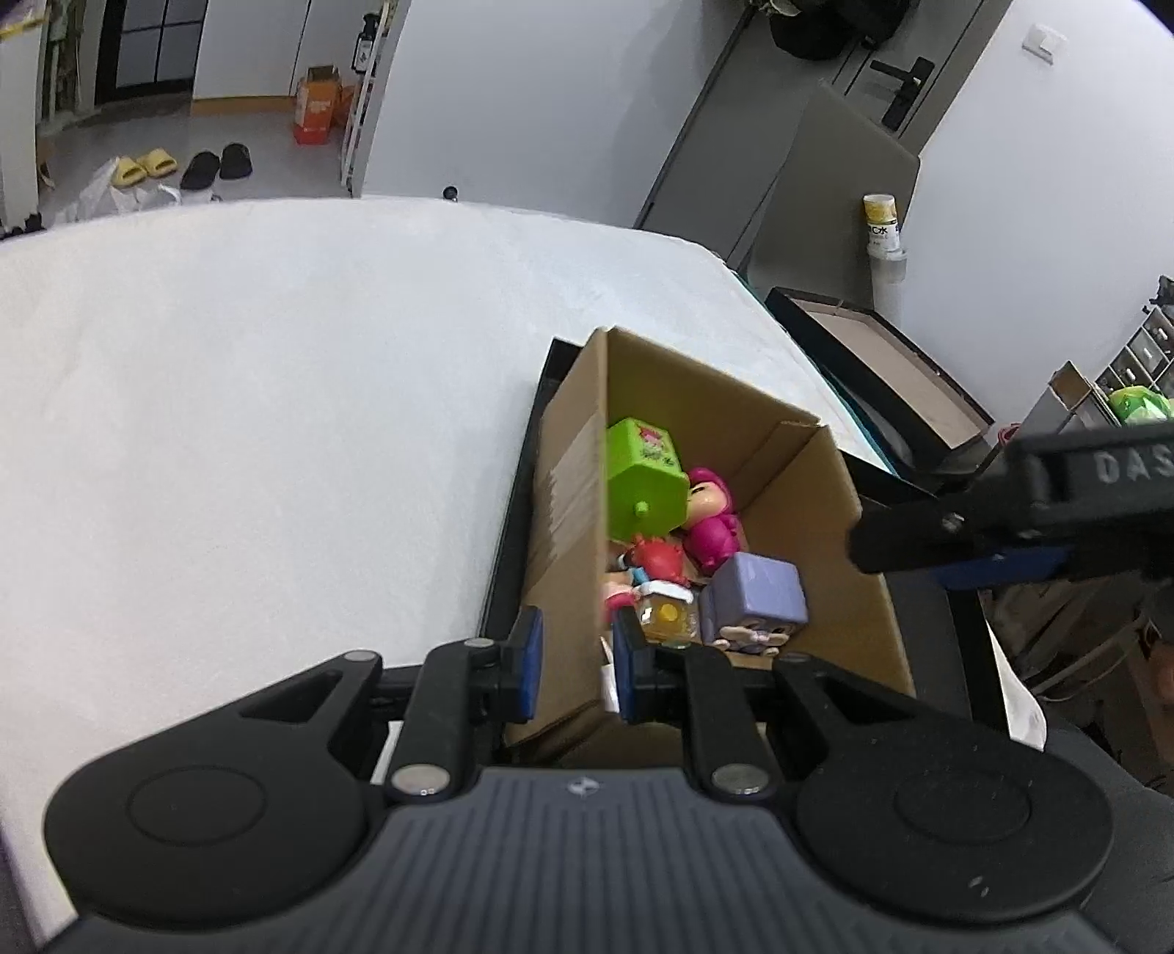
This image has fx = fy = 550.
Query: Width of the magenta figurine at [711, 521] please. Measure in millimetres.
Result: 31 millimetres
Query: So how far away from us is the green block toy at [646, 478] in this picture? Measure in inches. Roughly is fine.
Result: 11 inches
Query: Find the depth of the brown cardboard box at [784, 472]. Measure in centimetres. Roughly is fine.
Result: 33 centimetres
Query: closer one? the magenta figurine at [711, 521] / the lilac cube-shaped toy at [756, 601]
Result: the lilac cube-shaped toy
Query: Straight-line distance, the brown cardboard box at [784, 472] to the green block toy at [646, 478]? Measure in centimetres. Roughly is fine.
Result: 11 centimetres
